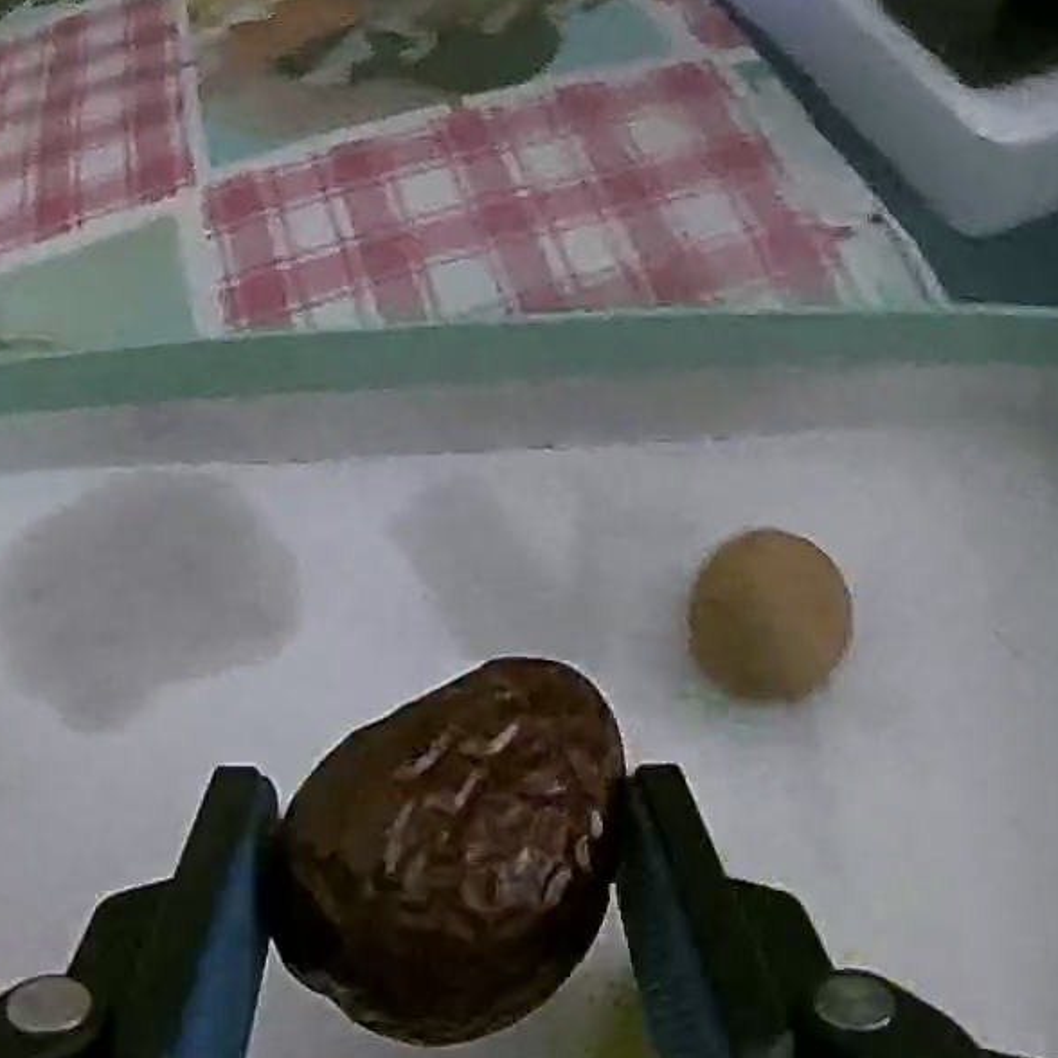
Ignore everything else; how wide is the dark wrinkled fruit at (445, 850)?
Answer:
Somewhere near 3.4 cm.
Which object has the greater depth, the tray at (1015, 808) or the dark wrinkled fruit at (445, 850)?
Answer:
The tray is the more distant one.
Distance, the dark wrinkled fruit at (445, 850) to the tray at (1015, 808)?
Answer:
That's roughly 10.3 cm.
